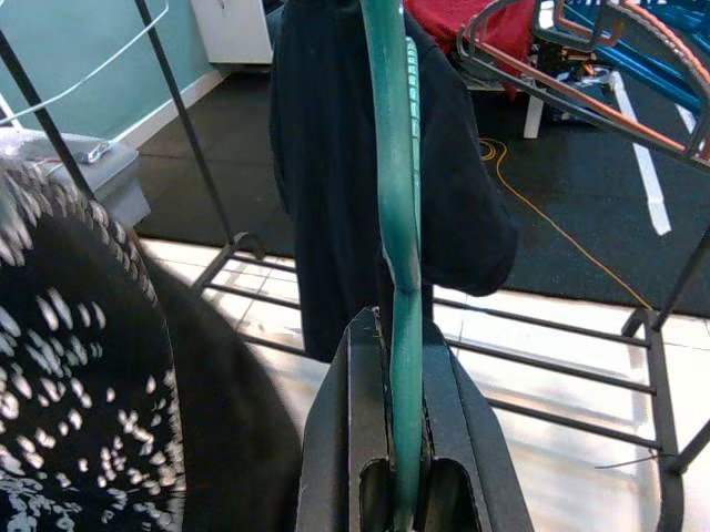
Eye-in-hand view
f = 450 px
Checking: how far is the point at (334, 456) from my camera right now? Depth: 7cm.
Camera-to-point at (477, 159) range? 39cm from the camera.
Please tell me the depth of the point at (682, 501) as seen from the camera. About 72cm.
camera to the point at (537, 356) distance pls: It's 100cm away.
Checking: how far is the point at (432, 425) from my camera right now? About 7cm.
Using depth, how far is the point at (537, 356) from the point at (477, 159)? Looks like 75cm.
